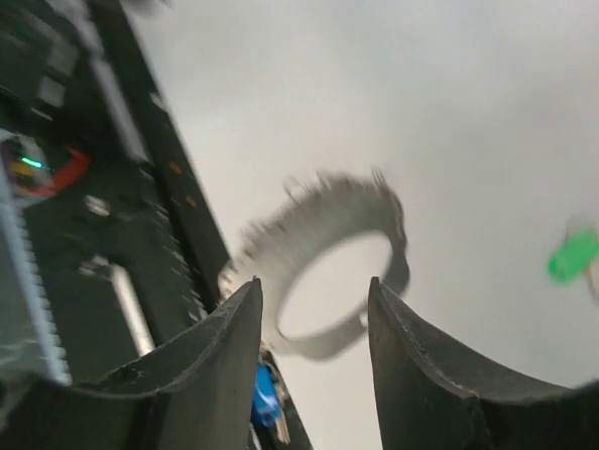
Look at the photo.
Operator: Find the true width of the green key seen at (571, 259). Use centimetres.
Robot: 2.6 centimetres.
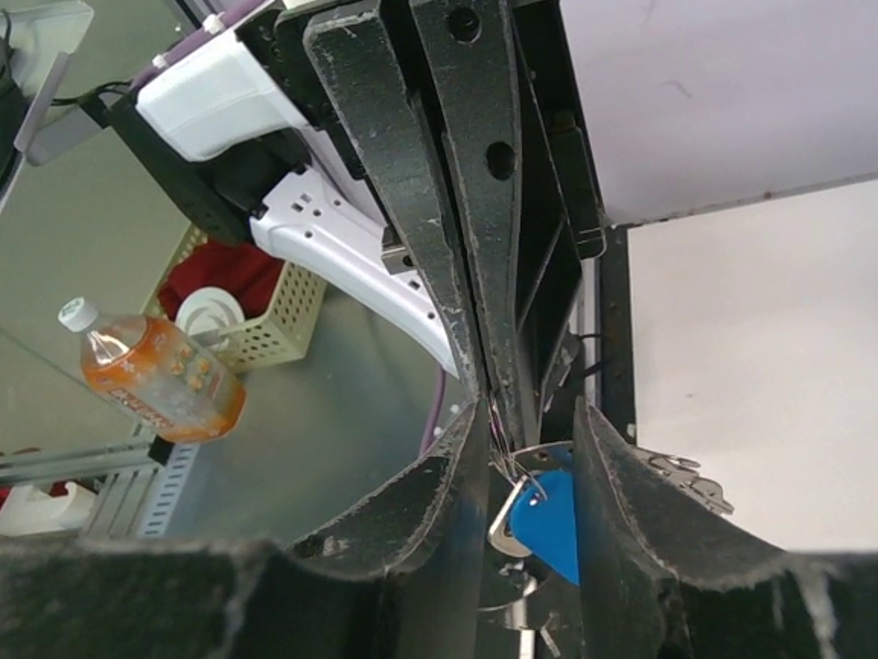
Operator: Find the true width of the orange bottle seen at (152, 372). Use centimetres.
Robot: 9.5 centimetres.
